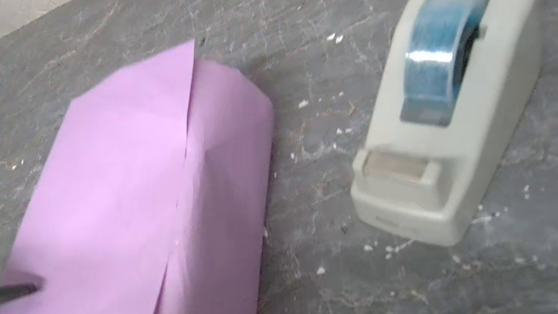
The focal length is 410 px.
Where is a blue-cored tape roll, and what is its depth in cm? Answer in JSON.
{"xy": [445, 29], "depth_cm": 16.9}
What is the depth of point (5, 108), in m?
0.550
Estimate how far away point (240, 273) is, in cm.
20.3
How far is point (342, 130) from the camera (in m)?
0.248
